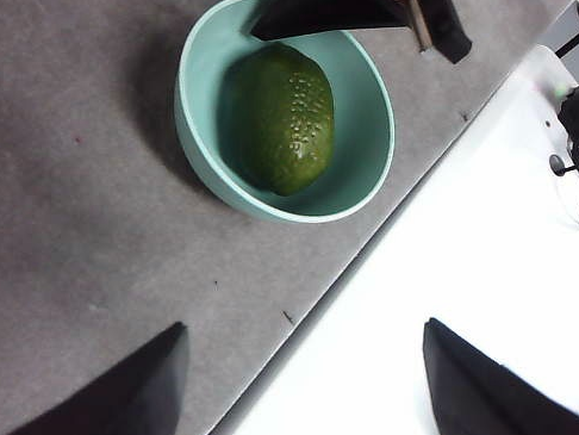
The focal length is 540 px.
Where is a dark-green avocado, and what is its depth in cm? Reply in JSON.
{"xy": [281, 119], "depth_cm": 26.4}
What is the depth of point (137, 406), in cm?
9.2
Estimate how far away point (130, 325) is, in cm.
25.1
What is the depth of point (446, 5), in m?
0.227
